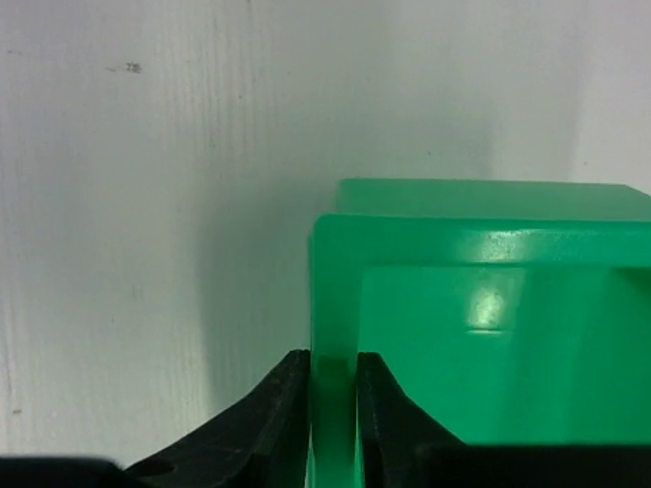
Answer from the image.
Along the tool axis, the green plastic bin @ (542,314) sits beyond the tool tip by 6.8 cm.
I need to move sideways to line up with the green plastic bin, and the move is 8.5 cm to the right.
